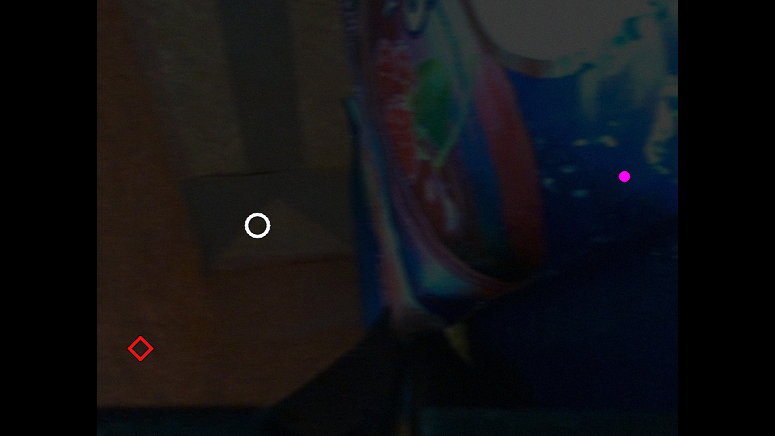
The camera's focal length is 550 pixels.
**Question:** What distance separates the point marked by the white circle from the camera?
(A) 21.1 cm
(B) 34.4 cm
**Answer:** (B)

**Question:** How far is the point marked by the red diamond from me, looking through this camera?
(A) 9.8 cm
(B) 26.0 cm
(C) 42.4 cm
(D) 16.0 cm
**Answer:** (B)

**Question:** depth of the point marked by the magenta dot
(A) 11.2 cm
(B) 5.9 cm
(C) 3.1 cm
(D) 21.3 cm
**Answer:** (B)

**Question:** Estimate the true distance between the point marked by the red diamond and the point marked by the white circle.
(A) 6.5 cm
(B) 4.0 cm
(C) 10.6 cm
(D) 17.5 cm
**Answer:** (C)

